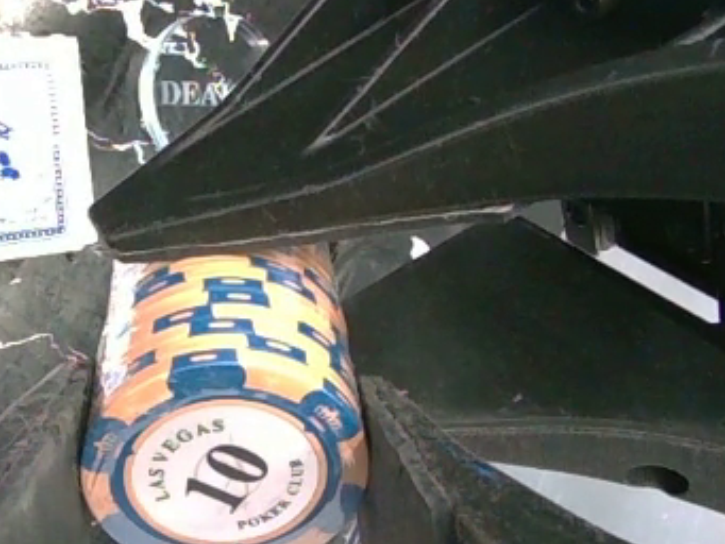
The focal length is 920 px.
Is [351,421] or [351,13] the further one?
[351,13]

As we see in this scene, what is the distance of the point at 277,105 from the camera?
0.468ft

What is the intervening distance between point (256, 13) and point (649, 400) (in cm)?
24.1

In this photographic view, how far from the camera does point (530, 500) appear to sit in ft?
0.306

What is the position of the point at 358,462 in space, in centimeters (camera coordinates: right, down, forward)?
(-0.1, 2.6, 12.7)

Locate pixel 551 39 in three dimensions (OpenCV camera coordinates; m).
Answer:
(0.026, -0.033, 0.135)

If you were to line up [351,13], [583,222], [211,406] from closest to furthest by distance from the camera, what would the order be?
[211,406], [351,13], [583,222]

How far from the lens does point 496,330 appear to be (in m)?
0.169

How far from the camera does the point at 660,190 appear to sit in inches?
4.54

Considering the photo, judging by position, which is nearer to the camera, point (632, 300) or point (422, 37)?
point (422, 37)

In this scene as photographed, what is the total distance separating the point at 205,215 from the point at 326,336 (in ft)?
0.081

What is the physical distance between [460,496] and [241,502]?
44mm

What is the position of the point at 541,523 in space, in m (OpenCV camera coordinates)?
(0.016, 0.023, 0.087)

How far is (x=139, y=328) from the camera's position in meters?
0.126

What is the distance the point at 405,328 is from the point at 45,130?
0.150 m

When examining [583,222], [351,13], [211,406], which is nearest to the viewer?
[211,406]

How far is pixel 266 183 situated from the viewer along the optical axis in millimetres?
131

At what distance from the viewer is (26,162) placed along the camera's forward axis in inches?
10.50

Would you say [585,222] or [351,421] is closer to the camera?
[351,421]

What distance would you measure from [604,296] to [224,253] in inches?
2.79

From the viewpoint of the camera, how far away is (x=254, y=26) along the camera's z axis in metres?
0.339

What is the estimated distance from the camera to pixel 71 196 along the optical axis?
10.93 inches

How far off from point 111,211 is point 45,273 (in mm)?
166
